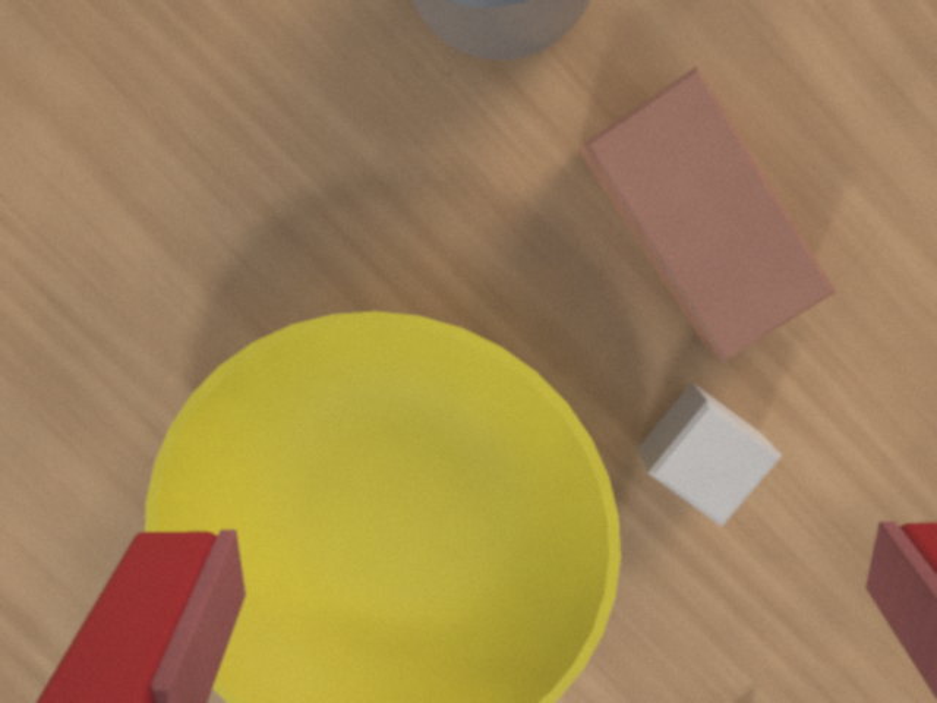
(1) Determine the left-right offset of the bowl at pixel (396, 516) from the fingertips.
[A] 3.3cm right
[B] 3.3cm left
Solution: B
(2) Moving forward 30cm along where it's aimed, does the hand stay short of the bowl at pixel (396, 516)?
[A] No
[B] Yes
Solution: A
(3) Estimate the straight-line distance from the gripper tips to point (63, 649).
[A] 22.5cm
[B] 10.4cm
Solution: A
(4) Along the approach direction, how far must the gripper still advance to reach the cube at pixel (707, 454)?
[A] 22.4cm
[B] 48.8cm
[C] 10.3cm
[D] 106.3cm
Solution: C
(5) Euclidean distance, fingertips → point (346, 551)?
[A] 65.3cm
[B] 7.7cm
[C] 15.6cm
[D] 32.0cm
Solution: C
(6) In your own frame, how far and which ways do you need to move to touch point (412, 172)?
[A] 2.8cm left / 1.9cm up / 14.8cm forward
[B] 2.8cm right / 1.9cm up / 14.8cm forward
Solution: A
(7) What's the lateral misalignment of the cube at pixel (707, 454) relative to the jaws?
[A] 5.0cm left
[B] 5.0cm right
Solution: B
